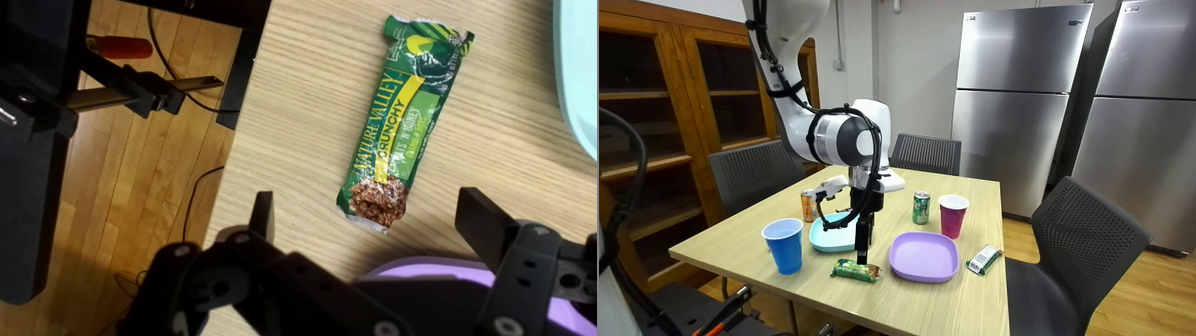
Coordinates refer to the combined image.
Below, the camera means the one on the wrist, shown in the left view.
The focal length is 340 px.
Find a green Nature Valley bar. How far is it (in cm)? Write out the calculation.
Position in the image: (396, 126)
Edges: (354, 220), (433, 21)
Size in the image = √((433 − 354)² + (220 − 21)²) = 214 px
Real size ≈ 13.0 cm
Depth = focal length × real size ÷ size in the image = 340 × 13.0 ÷ 214 = 20.7 cm
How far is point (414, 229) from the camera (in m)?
0.244
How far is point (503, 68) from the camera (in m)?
0.205
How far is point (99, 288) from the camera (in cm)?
129.5
